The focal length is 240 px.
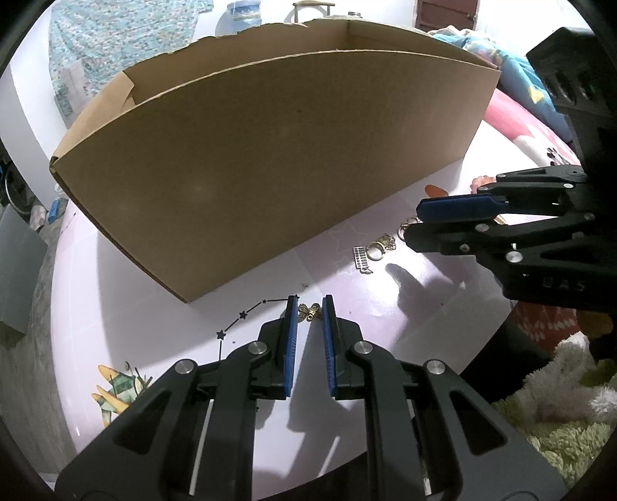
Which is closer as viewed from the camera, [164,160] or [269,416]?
[164,160]

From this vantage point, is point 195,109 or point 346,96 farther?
point 346,96

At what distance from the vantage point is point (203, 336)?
0.119 metres

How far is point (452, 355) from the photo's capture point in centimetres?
11.2

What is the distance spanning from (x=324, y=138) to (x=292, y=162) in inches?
0.64

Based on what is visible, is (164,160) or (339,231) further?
(339,231)

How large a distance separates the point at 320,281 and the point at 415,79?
12.2 centimetres

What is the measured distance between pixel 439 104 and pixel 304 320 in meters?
0.151

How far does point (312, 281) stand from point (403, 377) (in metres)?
0.081

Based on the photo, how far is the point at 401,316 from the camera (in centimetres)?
12.6

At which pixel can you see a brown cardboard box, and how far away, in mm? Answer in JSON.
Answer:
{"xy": [270, 162], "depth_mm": 84}

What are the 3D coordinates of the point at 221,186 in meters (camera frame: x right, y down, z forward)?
(-0.032, -0.022, 0.080)

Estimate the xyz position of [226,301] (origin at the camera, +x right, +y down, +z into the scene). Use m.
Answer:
(-0.049, 0.033, 0.130)

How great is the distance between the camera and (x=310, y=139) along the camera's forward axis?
86 mm

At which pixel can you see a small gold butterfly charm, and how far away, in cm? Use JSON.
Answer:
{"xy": [309, 311], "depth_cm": 12.9}

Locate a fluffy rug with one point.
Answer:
[559, 405]

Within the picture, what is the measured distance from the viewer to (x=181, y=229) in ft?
0.276

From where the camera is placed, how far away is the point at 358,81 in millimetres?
73

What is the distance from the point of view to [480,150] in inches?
8.38

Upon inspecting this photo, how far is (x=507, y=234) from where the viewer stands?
0.077m
